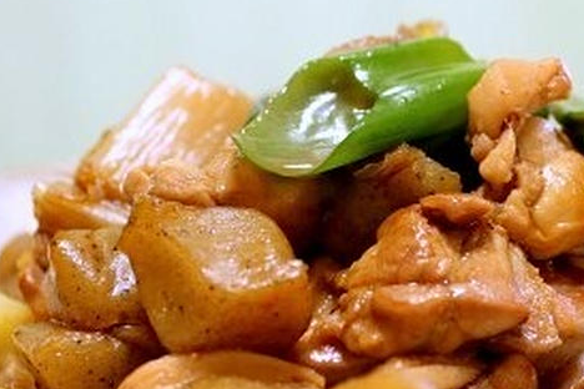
Operator: the depth at the browned chicken piece at pixel (x=433, y=284) (meters)? Round it.
Robot: 0.40 m
Operator: the depth at the spot at pixel (x=352, y=111) (meters)? Round it.
Robot: 0.43 m
Operator: the depth at the spot at pixel (x=228, y=332) (meters)? Round it.
Robot: 0.39 m
Operator: the depth at the spot at pixel (x=75, y=217) (meters)? Round it.
Robot: 0.45 m
Operator: the depth at the spot at pixel (x=245, y=142) (meters)? Round it.
Robot: 0.42 m
Operator: What is the distance between the browned chicken piece at pixel (x=433, y=284) and the spot at pixel (x=228, y=332), measured point to point (meters)? Round it.
Robot: 0.04 m
Operator: Distance, the spot at pixel (x=75, y=217) to the spot at pixel (x=352, y=111) (meters)? Round it.
Robot: 0.07 m
